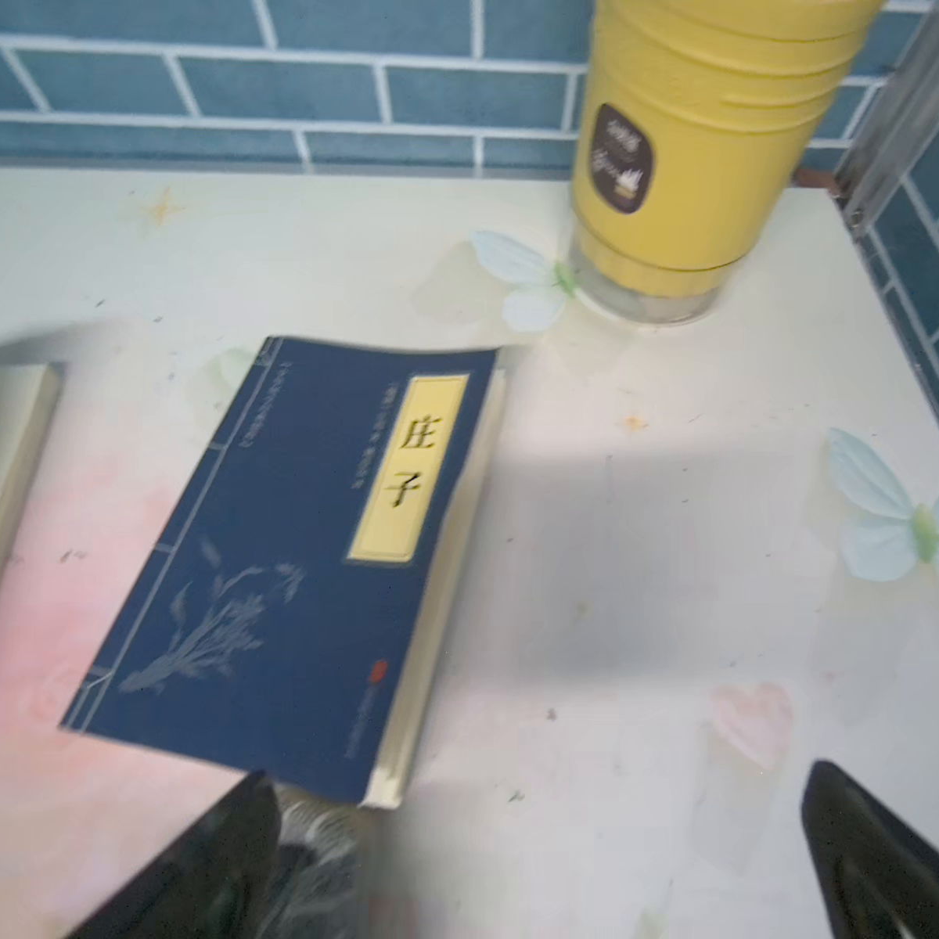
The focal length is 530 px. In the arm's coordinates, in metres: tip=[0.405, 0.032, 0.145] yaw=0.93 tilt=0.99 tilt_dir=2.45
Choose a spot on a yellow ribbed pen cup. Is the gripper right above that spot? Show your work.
Yellow ribbed pen cup: at (687, 146)
Spot straight below the gripper: (497, 791)
Error right in the image: about 0.072 m
Error up in the image: about 0.226 m
Image right, in the arm's axes = (cos(yaw), sin(yaw)) = (cos(0.93), sin(0.93)) = (0.598, 0.802)
Image up, in the arm's axes = (-sin(yaw), cos(yaw)) = (-0.802, 0.598)
Move = error right * image right + error up * image up = 0.072 * (0.598, 0.802) + 0.226 * (-0.802, 0.598) = (-0.138, 0.193) m
Goal = tip + move = (0.405, 0.032) + (-0.138, 0.193) = (0.267, 0.225) m
Distance to move = sqrt((-0.138)^2 + 0.193^2) = 0.237 m
Lined up (within 0.02 m)? 0.237 >= 0.02, so no
